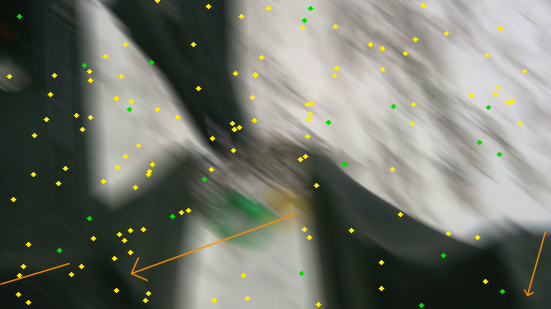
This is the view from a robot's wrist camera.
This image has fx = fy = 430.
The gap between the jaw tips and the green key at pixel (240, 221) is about 2.8 cm.
